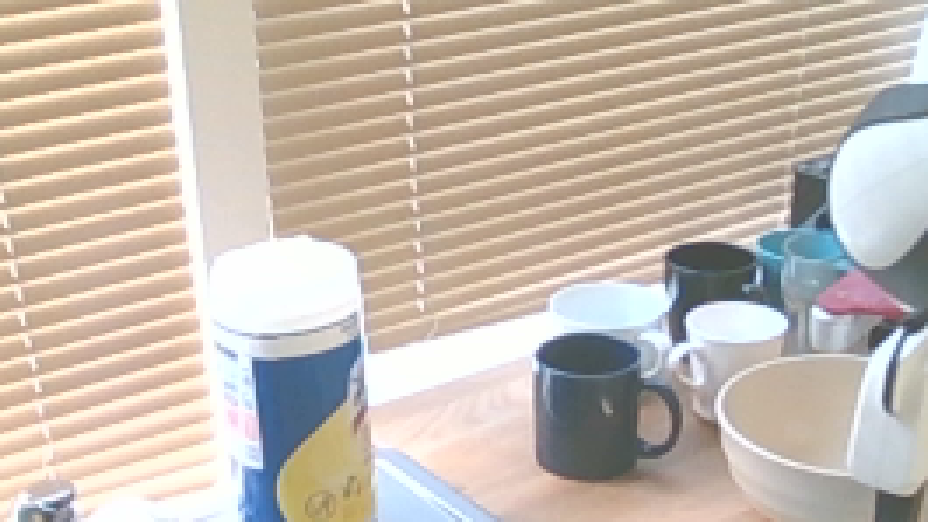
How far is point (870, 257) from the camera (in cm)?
61.7
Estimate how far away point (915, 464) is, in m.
0.714
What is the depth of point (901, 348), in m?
0.697
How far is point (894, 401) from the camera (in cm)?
70.6
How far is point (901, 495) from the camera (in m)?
0.762
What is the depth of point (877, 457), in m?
0.719
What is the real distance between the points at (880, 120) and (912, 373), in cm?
15.5
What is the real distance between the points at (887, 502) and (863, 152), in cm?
24.5
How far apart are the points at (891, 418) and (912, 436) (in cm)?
1.3
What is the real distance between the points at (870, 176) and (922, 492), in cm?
23.7
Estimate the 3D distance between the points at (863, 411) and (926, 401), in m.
0.031
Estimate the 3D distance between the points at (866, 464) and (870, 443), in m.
0.012
